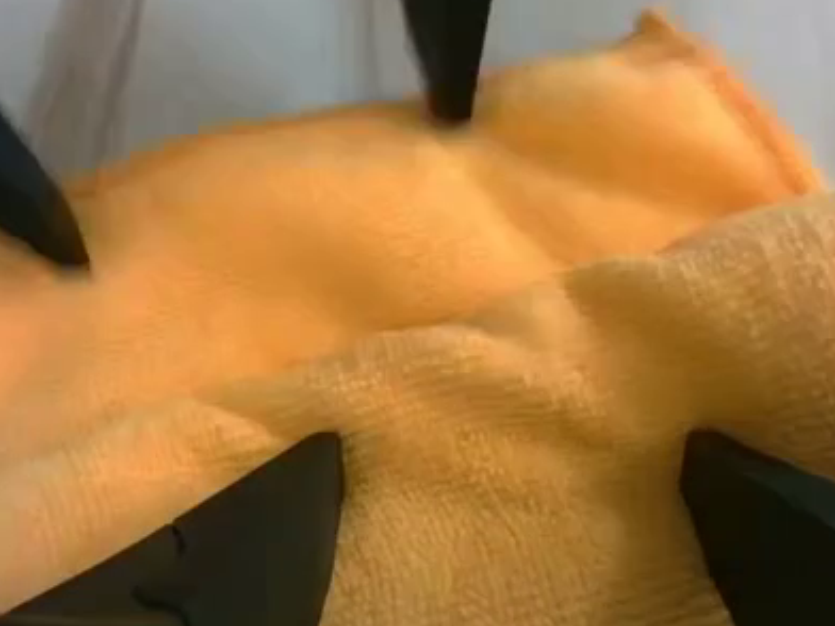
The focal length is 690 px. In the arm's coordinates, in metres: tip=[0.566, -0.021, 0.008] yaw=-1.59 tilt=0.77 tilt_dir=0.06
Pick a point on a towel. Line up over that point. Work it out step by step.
Towel: pixel (833, 328)
Spot straight below the gripper: (536, 467)
Gap right in the picture: about 0.042 m
Gap up in the picture: about 0.014 m
Picture right, in the arm's axes = (cos(yaw), sin(yaw)) = (cos(-1.59), sin(-1.59)) = (-0.019, -1.000)
Picture up, in the arm's axes = (-sin(yaw), cos(yaw)) = (1.000, -0.019)
Move = gap right * picture right + gap up * picture up = 0.042 * (-0.019, -1.000) + 0.014 * (1.000, -0.019) = (0.013, -0.042) m
New position = tip + move = (0.566, -0.021) + (0.013, -0.042) = (0.579, -0.063) m
Distance to move = sqrt(0.013^2 + (-0.042)^2) = 0.044 m
Already lined up (within 0.02 m)? 0.044 >= 0.02, so no
